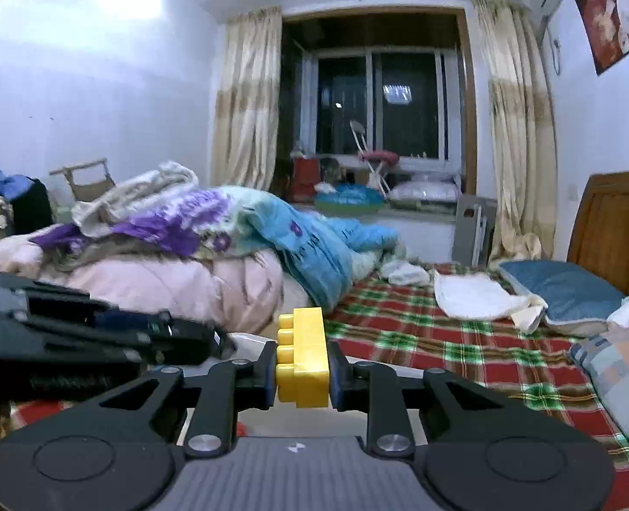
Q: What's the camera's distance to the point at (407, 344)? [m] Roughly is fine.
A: 0.7
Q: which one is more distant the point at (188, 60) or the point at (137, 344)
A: point at (188, 60)
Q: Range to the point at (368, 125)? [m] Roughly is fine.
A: 2.6
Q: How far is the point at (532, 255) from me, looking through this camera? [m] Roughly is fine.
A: 1.4
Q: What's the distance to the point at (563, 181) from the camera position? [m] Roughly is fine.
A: 1.5
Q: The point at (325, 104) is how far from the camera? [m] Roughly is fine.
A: 2.7
